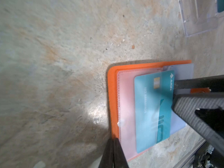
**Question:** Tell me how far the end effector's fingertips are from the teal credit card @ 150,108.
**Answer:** 2.1in

